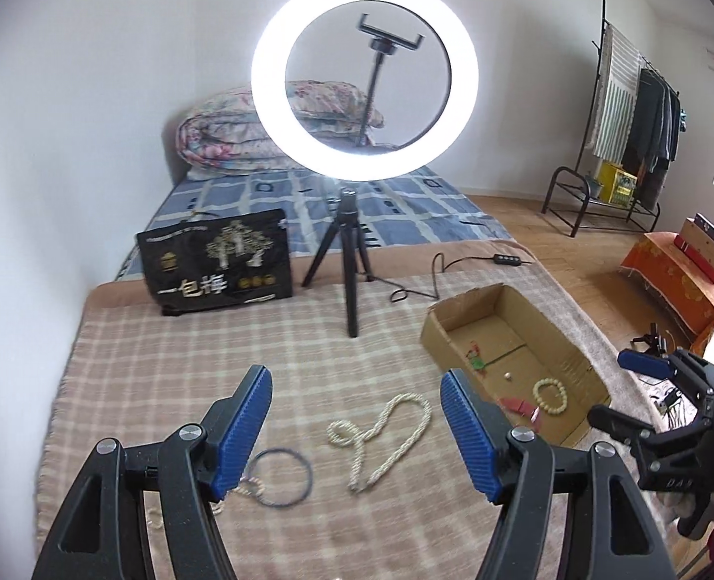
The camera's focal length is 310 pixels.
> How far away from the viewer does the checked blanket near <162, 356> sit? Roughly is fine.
About 14in.
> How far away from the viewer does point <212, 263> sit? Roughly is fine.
About 16in.
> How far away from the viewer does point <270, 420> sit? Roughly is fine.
About 13in.
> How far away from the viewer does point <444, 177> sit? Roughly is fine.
About 68in.
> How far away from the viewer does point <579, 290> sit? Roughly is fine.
About 45in.
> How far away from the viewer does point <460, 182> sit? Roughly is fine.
About 70in.
